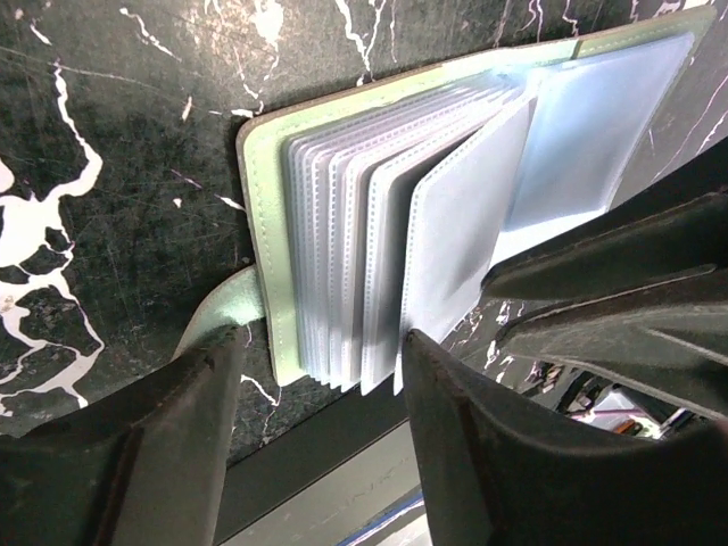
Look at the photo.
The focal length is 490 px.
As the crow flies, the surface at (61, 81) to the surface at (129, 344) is 7.0 cm.
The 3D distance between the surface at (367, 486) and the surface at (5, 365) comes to 17.3 cm.
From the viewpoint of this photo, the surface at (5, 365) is 10.8 cm away.
